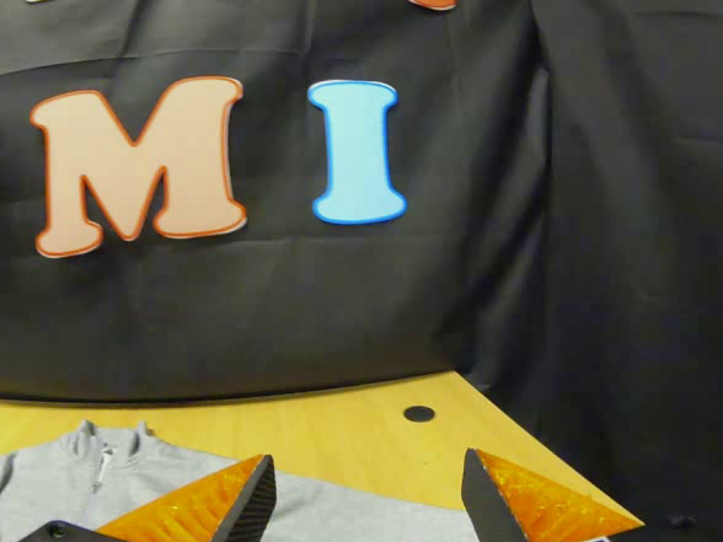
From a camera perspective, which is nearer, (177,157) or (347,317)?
(177,157)

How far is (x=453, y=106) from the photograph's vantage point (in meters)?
0.785

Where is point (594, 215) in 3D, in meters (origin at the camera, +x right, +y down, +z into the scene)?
(0.533, -0.152, 0.788)

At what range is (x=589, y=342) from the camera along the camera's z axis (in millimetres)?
807

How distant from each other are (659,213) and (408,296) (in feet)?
1.896

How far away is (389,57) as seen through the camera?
722mm

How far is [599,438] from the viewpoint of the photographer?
2.478ft

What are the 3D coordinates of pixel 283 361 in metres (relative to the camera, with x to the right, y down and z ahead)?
(-0.139, 0.182, 0.673)

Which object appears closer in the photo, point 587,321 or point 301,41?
point 301,41

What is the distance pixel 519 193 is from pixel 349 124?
0.425m

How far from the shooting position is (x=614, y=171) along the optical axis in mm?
733

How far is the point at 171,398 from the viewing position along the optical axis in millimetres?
631

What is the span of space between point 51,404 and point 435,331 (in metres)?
0.812

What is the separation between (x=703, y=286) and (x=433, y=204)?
59.8cm

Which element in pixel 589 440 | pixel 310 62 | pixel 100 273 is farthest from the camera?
pixel 589 440

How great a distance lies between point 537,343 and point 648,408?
0.340 m

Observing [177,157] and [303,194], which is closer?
[177,157]

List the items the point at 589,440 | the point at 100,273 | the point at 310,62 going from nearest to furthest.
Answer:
1. the point at 100,273
2. the point at 310,62
3. the point at 589,440

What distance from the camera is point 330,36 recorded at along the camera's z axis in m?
0.663

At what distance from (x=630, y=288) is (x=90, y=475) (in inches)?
42.28

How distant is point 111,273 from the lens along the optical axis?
562 millimetres

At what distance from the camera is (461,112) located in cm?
78.9

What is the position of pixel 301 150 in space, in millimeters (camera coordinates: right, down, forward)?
(-104, -241, 659)
